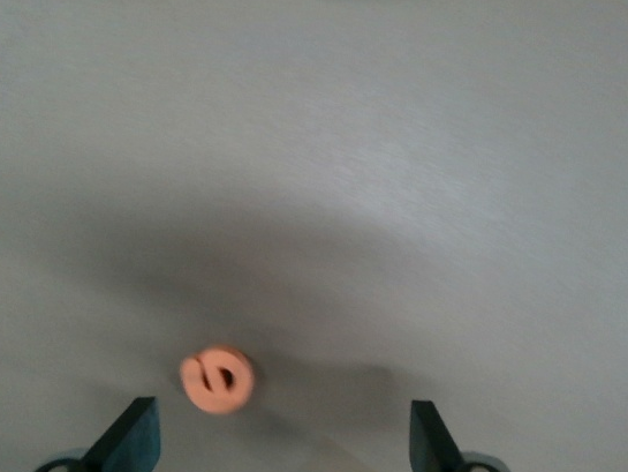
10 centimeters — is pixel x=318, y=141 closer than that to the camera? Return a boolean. False
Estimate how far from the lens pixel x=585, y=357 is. The camera is separated from pixel x=585, y=357 by 18.0 centimeters.
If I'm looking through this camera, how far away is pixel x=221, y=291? From the lens, pixel x=221, y=291 is about 17.7 centimeters away.
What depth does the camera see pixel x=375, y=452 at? Looking through the camera, pixel x=375, y=452 is about 18.2 centimeters away.
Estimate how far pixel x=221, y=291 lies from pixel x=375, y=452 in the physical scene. From pixel x=375, y=452 to pixel x=221, y=291 it is 9.2 centimeters.
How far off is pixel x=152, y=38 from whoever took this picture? The depth of pixel x=152, y=38 is 17.2 centimeters.
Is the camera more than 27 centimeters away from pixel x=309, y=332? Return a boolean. False
